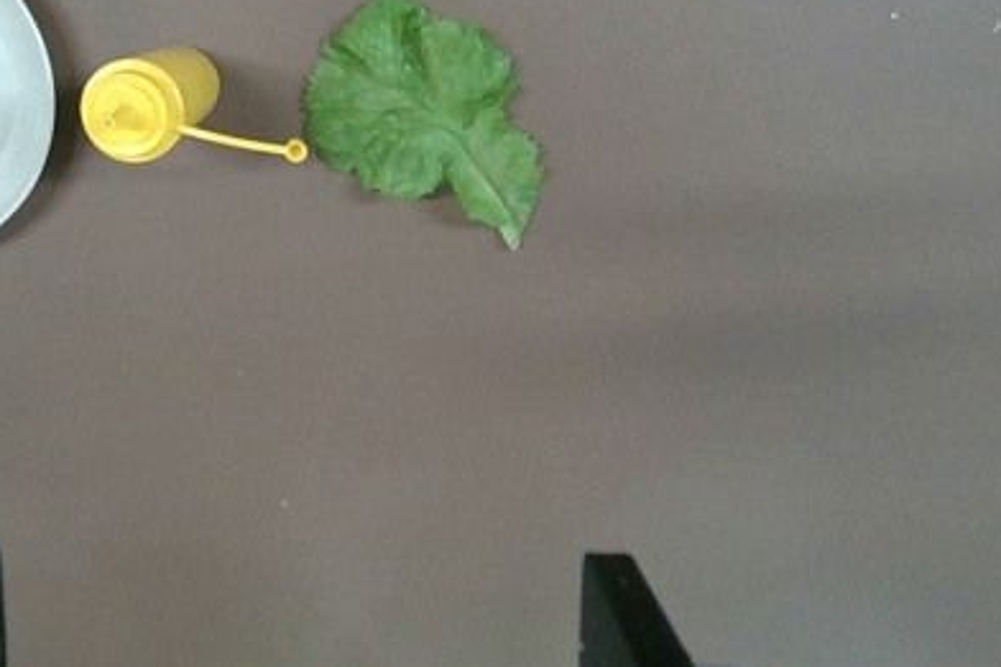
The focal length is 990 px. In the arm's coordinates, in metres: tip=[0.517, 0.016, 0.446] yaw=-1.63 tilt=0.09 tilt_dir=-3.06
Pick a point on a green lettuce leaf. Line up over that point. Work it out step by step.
Green lettuce leaf: at (407, 90)
Where the gripper would land: (331, 166)
Gap right in the image ≈ 0.045 m
Gap up in the image ≈ 0.046 m
Image right, in the arm's axes = (cos(yaw), sin(yaw)) = (cos(-1.63), sin(-1.63)) = (-0.059, -0.998)
Image up, in the arm's axes = (-sin(yaw), cos(yaw)) = (0.998, -0.059)
Move = gap right × image right + gap up × image up = 0.045 × (-0.059, -0.998) + 0.046 × (0.998, -0.059) = (0.043, -0.048) m
New position = tip + move = (0.517, 0.016) + (0.043, -0.048) = (0.560, -0.032) m
Distance to move = √(0.043² + (-0.048)²) = 0.064 m
Lined up before moving (within 0.02 m)? 0.064 ≥ 0.02, so no
